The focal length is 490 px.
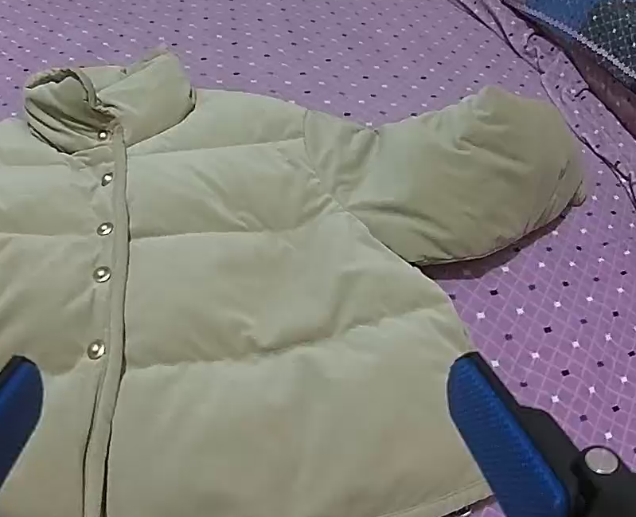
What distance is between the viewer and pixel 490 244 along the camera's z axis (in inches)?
18.54

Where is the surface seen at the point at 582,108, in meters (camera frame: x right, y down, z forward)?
(0.473, -0.245, 0.743)

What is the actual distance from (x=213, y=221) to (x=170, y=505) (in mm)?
265

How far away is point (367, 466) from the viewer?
0.306 m

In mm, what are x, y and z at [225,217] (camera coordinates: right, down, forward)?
(-88, -39, 462)

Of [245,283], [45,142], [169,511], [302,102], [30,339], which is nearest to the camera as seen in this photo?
[169,511]

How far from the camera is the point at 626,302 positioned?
1.645 ft

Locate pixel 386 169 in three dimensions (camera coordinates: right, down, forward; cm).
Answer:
(7.2, -9.1, 50.2)

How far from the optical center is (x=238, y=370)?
1.151 ft

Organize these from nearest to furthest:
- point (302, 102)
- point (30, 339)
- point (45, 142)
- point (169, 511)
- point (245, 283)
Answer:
point (169, 511), point (30, 339), point (245, 283), point (45, 142), point (302, 102)

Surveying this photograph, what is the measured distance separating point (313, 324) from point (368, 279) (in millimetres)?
64

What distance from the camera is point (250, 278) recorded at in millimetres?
413

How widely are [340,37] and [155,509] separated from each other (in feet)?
2.642

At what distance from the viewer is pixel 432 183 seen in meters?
0.464

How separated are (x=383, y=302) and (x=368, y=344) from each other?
0.142ft

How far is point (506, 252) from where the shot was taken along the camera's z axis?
0.529 meters

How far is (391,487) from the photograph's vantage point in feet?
0.987

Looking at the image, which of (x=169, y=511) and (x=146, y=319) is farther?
(x=146, y=319)

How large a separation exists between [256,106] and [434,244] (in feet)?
0.922

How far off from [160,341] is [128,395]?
0.051m

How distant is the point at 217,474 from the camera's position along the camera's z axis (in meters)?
0.289

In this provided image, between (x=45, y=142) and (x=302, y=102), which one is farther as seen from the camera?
(x=302, y=102)

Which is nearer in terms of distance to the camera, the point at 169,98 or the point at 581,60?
the point at 169,98
